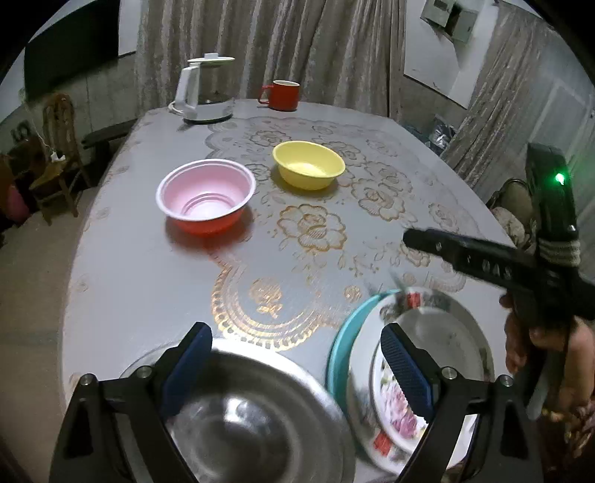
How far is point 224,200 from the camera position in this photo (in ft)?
0.959

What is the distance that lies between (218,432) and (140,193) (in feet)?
1.095

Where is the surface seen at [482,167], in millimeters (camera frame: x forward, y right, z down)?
(1653, 1966, -968)

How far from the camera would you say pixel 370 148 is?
0.513 m

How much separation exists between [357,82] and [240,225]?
1834 mm

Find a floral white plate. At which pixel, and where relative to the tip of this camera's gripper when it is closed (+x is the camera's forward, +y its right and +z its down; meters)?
[398,412], offset (0.028, 0.093, 0.105)

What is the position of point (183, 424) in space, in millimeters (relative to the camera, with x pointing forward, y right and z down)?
(135, -93, 136)

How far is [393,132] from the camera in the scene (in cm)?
67.1

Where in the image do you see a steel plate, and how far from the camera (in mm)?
(461, 327), 202 mm

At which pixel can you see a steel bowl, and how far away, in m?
(245, 420), 0.153 m

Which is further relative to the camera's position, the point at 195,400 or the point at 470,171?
the point at 470,171

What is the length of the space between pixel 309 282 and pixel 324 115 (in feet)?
1.965

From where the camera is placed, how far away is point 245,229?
10.87 inches

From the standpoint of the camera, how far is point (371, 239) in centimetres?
30.8

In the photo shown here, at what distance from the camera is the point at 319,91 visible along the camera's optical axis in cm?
148.9

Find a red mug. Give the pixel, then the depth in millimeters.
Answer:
(282, 94), 527 millimeters

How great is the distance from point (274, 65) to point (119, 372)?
190.8 centimetres

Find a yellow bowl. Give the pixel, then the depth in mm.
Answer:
[308, 163], 382 mm

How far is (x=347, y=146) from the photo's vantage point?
48.6 centimetres

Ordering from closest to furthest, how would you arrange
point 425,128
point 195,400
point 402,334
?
1. point 402,334
2. point 195,400
3. point 425,128

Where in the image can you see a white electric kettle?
[204, 93]

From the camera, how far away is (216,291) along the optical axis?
0.222 meters

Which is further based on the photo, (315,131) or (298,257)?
(315,131)
